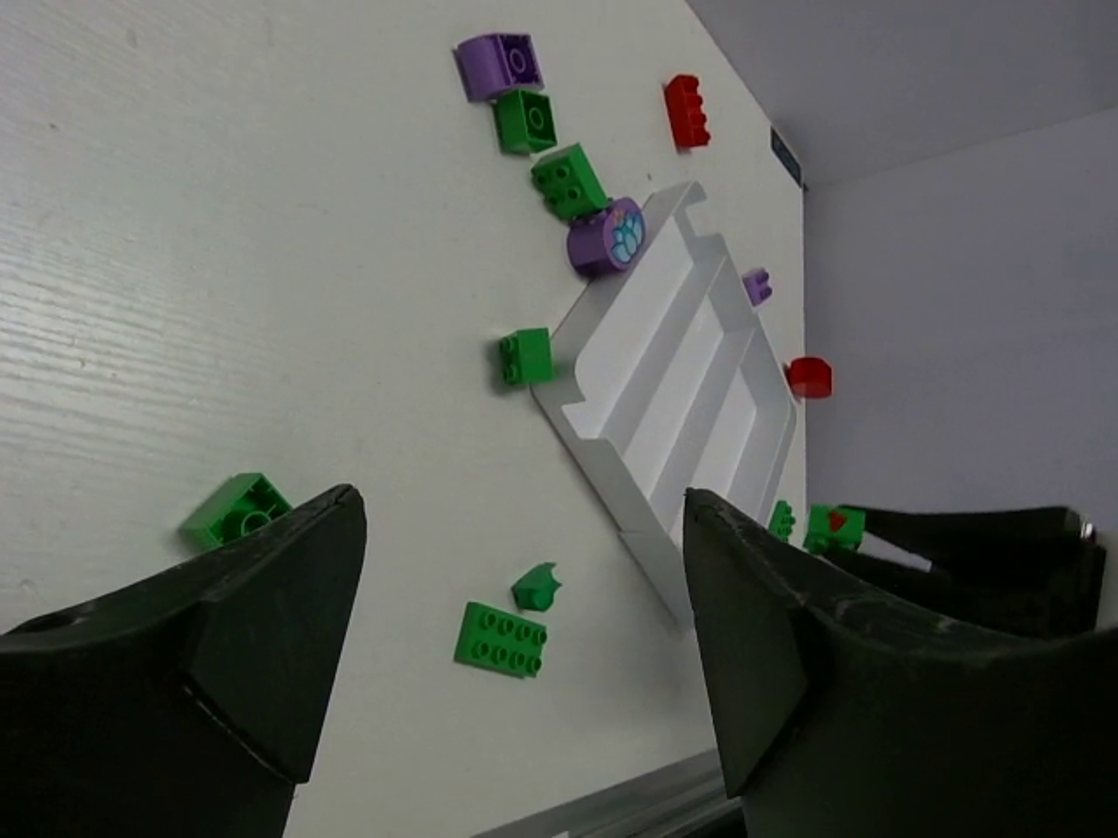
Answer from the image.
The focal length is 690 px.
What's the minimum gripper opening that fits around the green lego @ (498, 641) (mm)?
32 millimeters

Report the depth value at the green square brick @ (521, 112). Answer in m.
0.418 meters

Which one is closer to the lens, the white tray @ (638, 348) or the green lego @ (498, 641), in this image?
the green lego

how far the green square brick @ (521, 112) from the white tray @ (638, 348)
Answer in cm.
20.1 centimeters

